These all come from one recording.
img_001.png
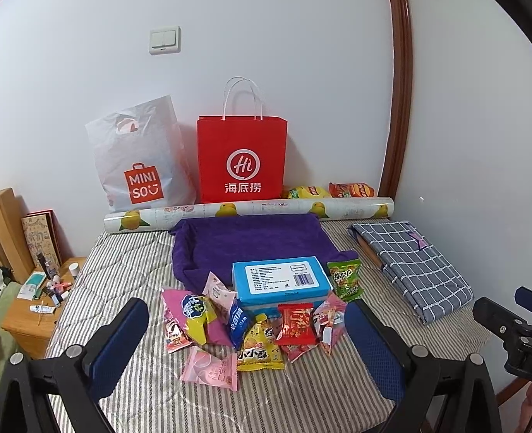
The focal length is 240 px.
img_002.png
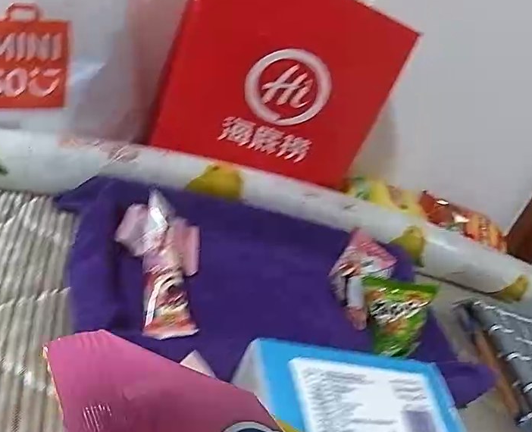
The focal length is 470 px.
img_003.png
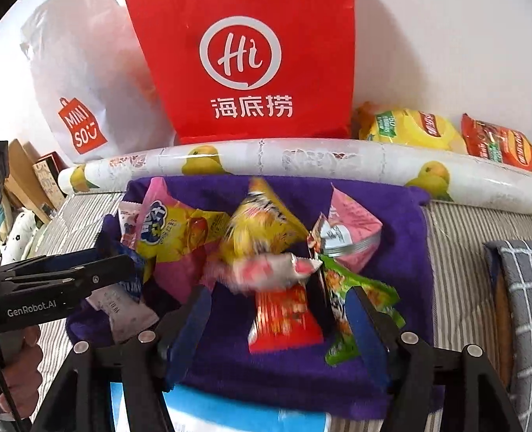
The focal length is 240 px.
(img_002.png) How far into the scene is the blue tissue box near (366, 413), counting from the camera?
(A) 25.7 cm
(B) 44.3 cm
A
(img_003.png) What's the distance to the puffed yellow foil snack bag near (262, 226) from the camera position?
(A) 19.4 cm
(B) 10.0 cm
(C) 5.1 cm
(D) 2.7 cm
A
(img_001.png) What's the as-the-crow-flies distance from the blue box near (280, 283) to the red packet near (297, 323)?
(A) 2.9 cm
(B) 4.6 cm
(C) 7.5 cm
C
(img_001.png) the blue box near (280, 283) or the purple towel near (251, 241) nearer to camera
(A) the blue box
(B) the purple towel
A
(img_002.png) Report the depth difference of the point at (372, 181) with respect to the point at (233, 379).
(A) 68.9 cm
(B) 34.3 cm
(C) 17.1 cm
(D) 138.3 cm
B
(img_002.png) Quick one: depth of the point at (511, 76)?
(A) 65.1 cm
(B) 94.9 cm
A
